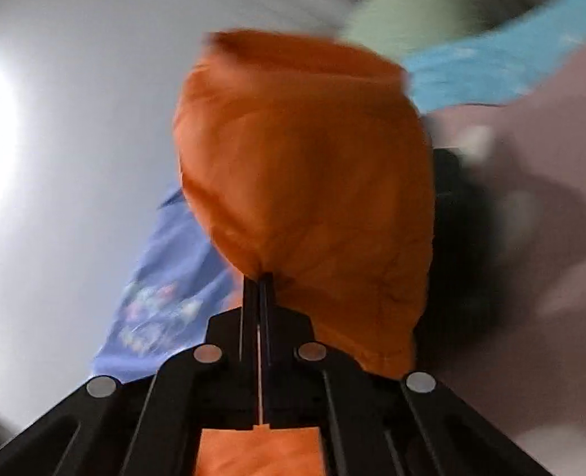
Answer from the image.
Please tell me the depth of point (x=88, y=292) as seen from the camera.
1. 2.5 metres
2. 1.3 metres
2
Would you say point (x=106, y=247) sits under 1 metre away from the camera?
1. Yes
2. No
2
I want to know how far point (x=20, y=286) is from the camera.
1. 2.0 metres
2. 1.3 metres
2
From the camera, how far is point (x=485, y=331)?
1. 0.3 metres
2. 0.5 metres
3. 0.2 metres
3
For this image, determine the depth of point (x=41, y=240).
1. 1.8 metres
2. 1.3 metres
2
What depth would a depth sensor at the camera report for point (x=162, y=202)?
1. 0.7 metres
2. 1.3 metres
3. 0.4 metres
4. 0.2 metres
2
Based on this photo, what's the distance between point (x=20, y=286) and point (x=162, y=202)?
1. 0.5 metres
2. 0.2 metres
3. 0.9 metres
4. 0.3 metres
3
